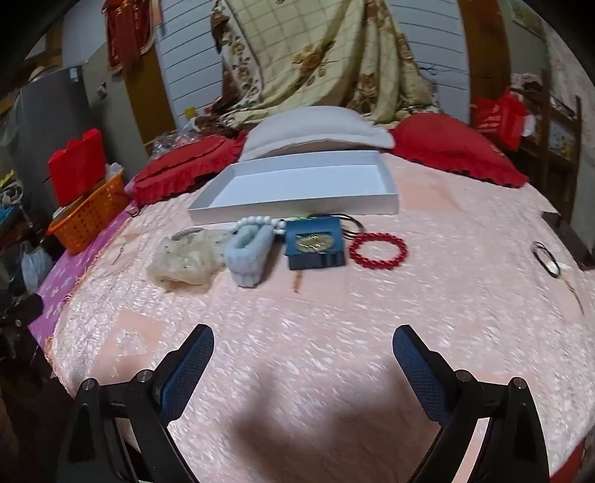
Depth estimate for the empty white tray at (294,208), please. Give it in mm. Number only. 316
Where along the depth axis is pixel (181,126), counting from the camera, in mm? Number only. 1112
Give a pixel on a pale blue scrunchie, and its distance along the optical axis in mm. (247,253), 221 mm
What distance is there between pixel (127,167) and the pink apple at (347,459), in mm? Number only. No pink apple visible.
